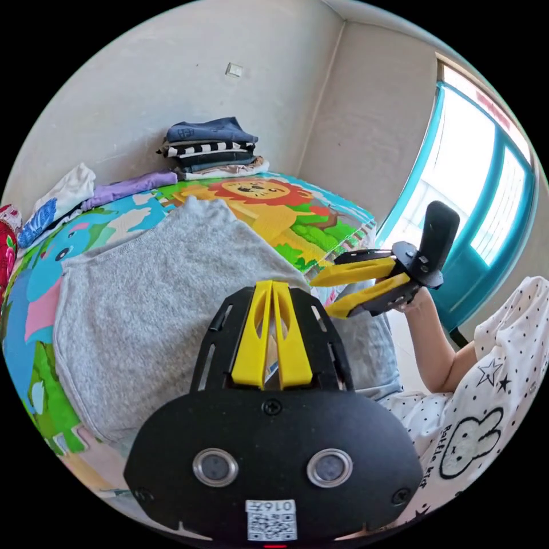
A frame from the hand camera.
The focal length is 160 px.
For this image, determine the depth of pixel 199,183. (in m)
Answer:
0.590m
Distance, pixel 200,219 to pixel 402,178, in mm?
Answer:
1775mm
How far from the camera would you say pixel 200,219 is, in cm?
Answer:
27.5cm
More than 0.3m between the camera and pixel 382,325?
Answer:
yes
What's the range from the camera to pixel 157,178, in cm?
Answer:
49.1cm
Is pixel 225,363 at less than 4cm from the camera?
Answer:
no
